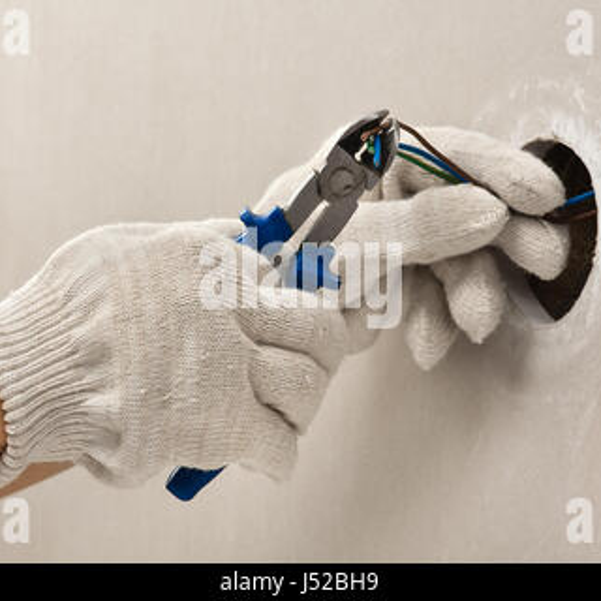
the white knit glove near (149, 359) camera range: 610 millimeters
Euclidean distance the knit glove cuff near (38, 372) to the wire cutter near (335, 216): 141 millimeters
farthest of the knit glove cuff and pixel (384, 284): Pixel (384, 284)
